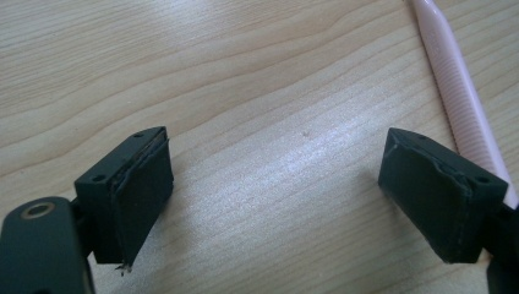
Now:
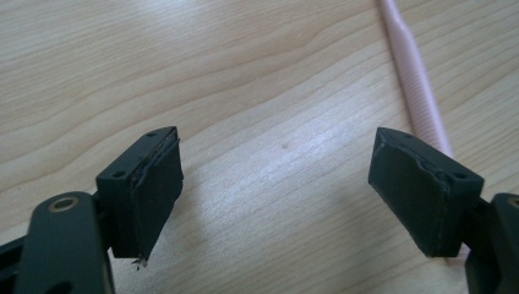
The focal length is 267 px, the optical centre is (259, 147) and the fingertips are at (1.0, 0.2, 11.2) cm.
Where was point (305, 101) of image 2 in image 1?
[328, 86]
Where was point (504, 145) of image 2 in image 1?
out of view
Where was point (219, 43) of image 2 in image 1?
[235, 27]
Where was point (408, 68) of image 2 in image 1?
[441, 53]
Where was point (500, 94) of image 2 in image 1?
out of view
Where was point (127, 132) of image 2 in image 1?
[137, 117]
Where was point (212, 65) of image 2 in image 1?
[228, 49]
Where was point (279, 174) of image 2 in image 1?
[300, 163]
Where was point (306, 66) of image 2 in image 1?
[328, 51]
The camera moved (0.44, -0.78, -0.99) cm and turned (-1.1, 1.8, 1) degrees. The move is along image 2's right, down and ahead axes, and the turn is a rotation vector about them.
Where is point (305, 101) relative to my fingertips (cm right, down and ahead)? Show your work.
Match in image 1: (328, 86)
Lens distortion: small
Without the rotation = (328, 86) rotated by (1.1, -1.8, -1) degrees = (318, 80)
Disparity in y = 80 - 101 = -21 px
Pixels from centre = 80 - 147 = -67 px
Depth = (focal length * move down - pixels from centre * move ahead) / disparity = (267 * (-0.78) - (-67) * (-0.99)) / (-21) = (-208.26 - 66.33) / (-21) = -274.59 / (-21) = 13.1 cm
Right of the camera = (x - centre x) * depth / focal length = (305 - 259) * 13.1 / 267 = 2.3 cm
Down from the camera = (y - centre y) * depth / focal length = (101 - 147) * 13.1 / 267 = -2.3 cm
Offset = (right, down, depth) - fingertips = (2.3, -2.3, 13.1) - (1.0, 0.2, 11.2) = (1.3, -2.5, 1.9) cm
Would closing now pinch that exact spot? no
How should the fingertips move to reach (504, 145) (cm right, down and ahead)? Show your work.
Match in image 1: out of view, so can't triangulate
Estimated depth ~ 13.0 cm
Right of the camera ~ 12.1 cm
Down from the camera ~ -0.1 cm
Offset = (right, down, depth) - fingertips = (12.1, -0.1, 13.0) - (1.0, 0.2, 11.2) = (11.1, -0.3, 1.8) cm
Would closing now pinch that exact spot? no
